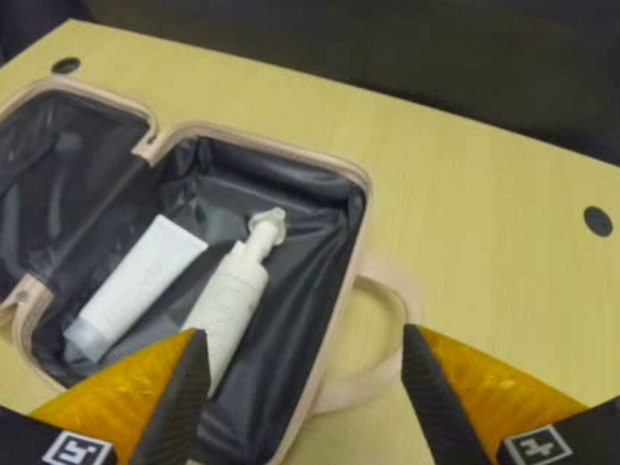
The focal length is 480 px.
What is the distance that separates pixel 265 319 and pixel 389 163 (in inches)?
11.15

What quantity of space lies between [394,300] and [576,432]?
370 mm

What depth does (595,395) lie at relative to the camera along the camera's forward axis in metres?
0.38

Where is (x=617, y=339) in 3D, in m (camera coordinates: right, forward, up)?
(0.327, 0.427, -0.143)

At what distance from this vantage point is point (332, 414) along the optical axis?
0.37 meters

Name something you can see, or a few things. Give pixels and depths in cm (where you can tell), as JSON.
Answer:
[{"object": "white pump bottle", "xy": [231, 288]}, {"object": "pink suitcase", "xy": [303, 239], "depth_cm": 43.8}, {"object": "white tube", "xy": [133, 284]}, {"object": "wooden table", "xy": [506, 301], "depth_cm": 44.9}]

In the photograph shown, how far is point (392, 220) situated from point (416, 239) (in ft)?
0.12

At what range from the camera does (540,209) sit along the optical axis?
538mm

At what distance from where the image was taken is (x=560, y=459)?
72 millimetres

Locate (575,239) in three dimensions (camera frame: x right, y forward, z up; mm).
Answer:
(316, 512, -18)

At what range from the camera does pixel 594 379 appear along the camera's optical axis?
397 millimetres

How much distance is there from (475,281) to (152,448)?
42.4 cm

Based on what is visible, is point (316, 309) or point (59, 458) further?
point (316, 309)

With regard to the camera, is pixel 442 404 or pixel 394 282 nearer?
pixel 442 404

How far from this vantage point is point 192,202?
45.7cm

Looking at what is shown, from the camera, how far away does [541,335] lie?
42.6 cm

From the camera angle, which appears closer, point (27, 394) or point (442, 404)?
point (442, 404)

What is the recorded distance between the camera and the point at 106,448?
0.08 metres
